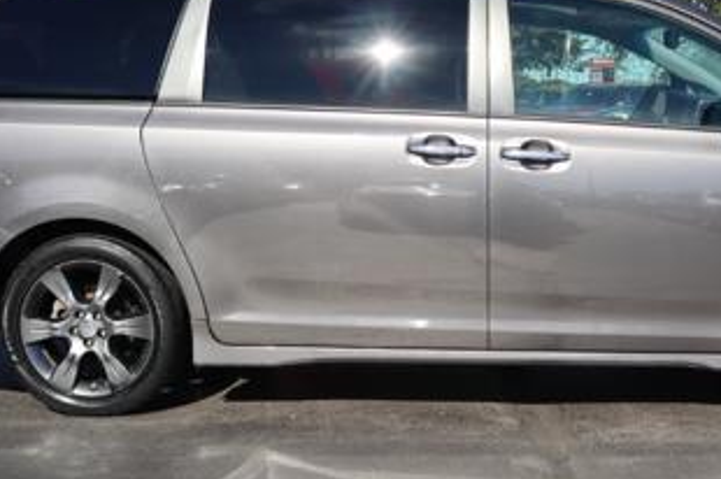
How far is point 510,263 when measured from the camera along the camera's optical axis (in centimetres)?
469

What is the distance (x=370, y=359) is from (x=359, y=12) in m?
1.46

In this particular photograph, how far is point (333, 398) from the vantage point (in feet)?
17.4

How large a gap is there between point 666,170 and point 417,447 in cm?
150

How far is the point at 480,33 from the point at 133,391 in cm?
211

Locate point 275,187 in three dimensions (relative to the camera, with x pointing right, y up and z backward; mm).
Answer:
(-343, 214, -4800)

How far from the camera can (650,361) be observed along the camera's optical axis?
4.75m

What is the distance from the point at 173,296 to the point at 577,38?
2.04 m

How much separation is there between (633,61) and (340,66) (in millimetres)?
1243

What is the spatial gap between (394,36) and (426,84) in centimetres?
26

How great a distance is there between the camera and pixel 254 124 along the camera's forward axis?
4851 mm

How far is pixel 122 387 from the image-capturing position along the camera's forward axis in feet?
16.6

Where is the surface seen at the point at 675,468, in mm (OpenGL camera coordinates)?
(1191, -867, -4306)

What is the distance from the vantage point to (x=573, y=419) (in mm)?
4924

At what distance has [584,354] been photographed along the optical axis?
475 cm

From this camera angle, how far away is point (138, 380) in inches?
199

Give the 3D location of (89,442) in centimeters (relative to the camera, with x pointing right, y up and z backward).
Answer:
(-109, -82, -482)

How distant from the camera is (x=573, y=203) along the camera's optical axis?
4.62 meters
